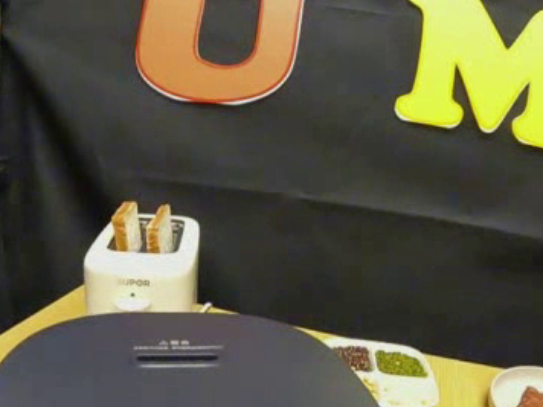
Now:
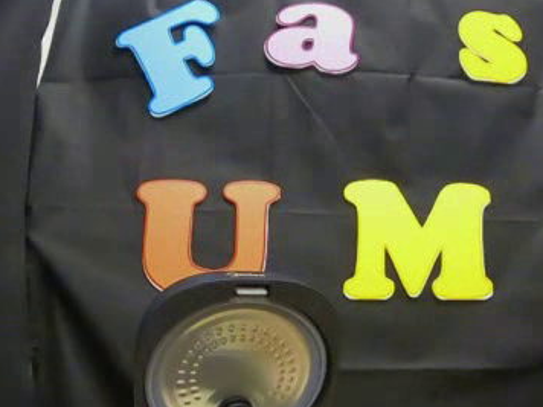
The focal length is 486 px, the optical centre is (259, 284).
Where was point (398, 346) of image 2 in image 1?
[457, 193]
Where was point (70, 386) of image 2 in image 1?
[43, 203]
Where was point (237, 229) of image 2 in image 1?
[260, 19]
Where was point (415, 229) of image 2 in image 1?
[498, 50]
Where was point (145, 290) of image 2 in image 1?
[137, 90]
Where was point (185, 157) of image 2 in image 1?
out of view
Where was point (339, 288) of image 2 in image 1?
[389, 105]
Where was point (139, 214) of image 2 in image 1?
[137, 2]
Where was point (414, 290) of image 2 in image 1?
[488, 124]
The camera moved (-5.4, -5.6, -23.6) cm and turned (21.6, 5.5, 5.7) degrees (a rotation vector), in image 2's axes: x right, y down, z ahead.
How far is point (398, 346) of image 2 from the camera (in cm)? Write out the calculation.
In image 1: (457, 193)
Lens distortion: too large to triangulate
Estimated depth: about 103.7 cm
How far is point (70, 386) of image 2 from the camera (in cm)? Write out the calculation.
In image 1: (43, 203)
Lens distortion: too large to triangulate
Estimated depth: about 104.7 cm
